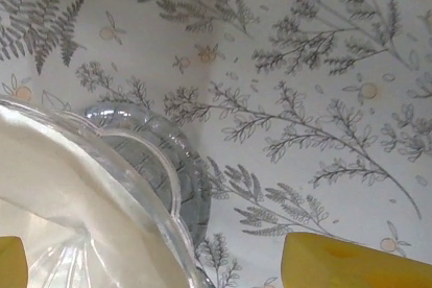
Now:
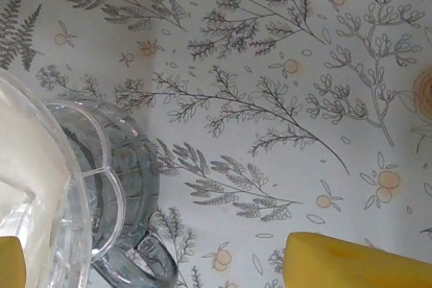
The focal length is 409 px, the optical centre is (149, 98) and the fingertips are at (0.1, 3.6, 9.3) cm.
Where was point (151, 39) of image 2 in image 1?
[211, 43]
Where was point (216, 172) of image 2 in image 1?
[271, 201]
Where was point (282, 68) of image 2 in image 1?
[358, 92]
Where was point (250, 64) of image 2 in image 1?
[322, 83]
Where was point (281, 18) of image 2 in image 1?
[363, 34]
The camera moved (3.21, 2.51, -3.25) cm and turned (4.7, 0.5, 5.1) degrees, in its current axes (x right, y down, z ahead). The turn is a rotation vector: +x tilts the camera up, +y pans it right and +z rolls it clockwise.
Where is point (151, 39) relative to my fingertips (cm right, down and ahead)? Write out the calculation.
In image 1: (211, 43)
Lens distortion: small
Corrected for the turn = (211, 43) rotated by (-4.7, -0.5, -5.1) degrees = (203, 72)
Parallax in x = 203 - 151 = 52 px
Pixels from centre = 203 - 149 = 54 px
Depth = (focal length * move right - pixels from centre * move ahead) / parallax = (409 * 3.21 - 54 * (-3.25)) / 52 = (1312.89 - (-175.5)) / 52 = 1488.39 / 52 = 28.6 cm
Right of the camera = (x - centre x) * depth / focal length = (151 - 149) * 28.6 / 409 = 0.1 cm
Down from the camera = (y - centre y) * depth / focal length = (39 - 98) * 28.6 / 409 = -4.1 cm
From the fingertips = (right, down, depth) - fingertips = (0.1, -4.1, 28.6) - (0.1, 3.6, 9.3) = (0.0, -7.7, 19.3) cm
Between the fingers? no
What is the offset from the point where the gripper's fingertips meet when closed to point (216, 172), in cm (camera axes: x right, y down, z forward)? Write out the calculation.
In image 1: (271, 201)
Lens distortion: small
Corrected for the turn = (271, 201) rotated by (-4.7, -0.5, -5.1) degrees = (280, 226)
Parallax in x = 280 - 216 = 64 px
Pixels from centre = 280 - 149 = 131 px
Depth = (focal length * move right - pixels from centre * move ahead) / parallax = (409 * 3.21 - 131 * (-3.25)) / 64 = (1312.89 - (-425.75)) / 64 = 1738.64 / 64 = 27.2 cm
Right of the camera = (x - centre x) * depth / focal length = (216 - 149) * 27.2 / 409 = 4.5 cm
Down from the camera = (y - centre y) * depth / focal length = (172 - 98) * 27.2 / 409 = 4.9 cm
From the fingertips = (right, down, depth) - fingertips = (4.5, 4.9, 27.2) - (0.1, 3.6, 9.3) = (4.4, 1.3, 17.9) cm
Between the fingers? no
